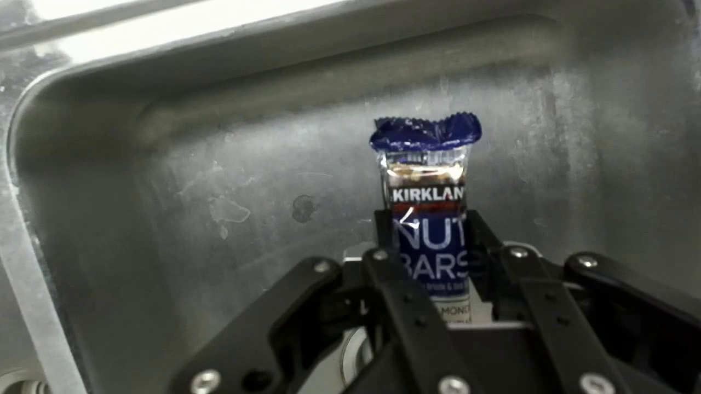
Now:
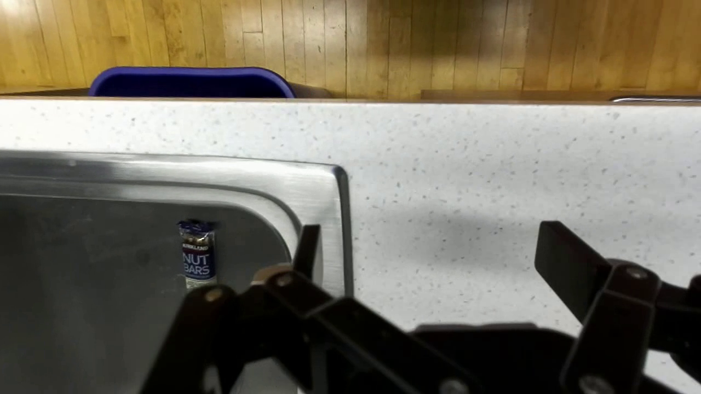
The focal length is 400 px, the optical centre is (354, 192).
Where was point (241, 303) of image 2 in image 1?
on the gripper
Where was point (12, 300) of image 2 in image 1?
[135, 308]
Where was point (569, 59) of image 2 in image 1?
out of view
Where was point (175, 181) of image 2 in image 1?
out of view
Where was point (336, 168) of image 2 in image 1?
out of view
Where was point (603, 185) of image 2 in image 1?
out of view
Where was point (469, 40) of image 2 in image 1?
out of view
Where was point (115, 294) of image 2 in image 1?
[267, 285]
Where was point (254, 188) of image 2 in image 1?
out of view
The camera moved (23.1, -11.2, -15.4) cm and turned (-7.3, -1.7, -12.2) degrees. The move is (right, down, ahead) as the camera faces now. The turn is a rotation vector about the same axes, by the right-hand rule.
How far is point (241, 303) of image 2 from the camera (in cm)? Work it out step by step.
Same point in image 1: it moves with the camera, so can't triangulate
Depth ≈ 11.2 cm
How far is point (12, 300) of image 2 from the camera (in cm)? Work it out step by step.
Same point in image 1: (135, 308)
Lens distortion: small
Without the rotation = (135, 308) rotated by (7.3, 1.7, 12.2) degrees = (141, 208)
Parallax in x = 141 - 12 = 129 px
Pixels from centre = 141 - 354 = -213 px
Depth = (focal length × move right - pixels from centre × move ahead) / parallax = (400 × 23.1 - (-213) × (-15.4)) / 129 = (9240 - 3280.2) / 129 = 5959.8 / 129 = 46.2 cm
